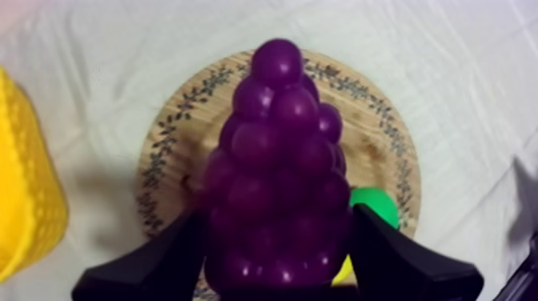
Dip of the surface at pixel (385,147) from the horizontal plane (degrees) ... 9 deg
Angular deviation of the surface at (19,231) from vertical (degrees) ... 87 deg
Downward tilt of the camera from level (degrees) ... 81 deg
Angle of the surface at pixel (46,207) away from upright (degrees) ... 14 deg
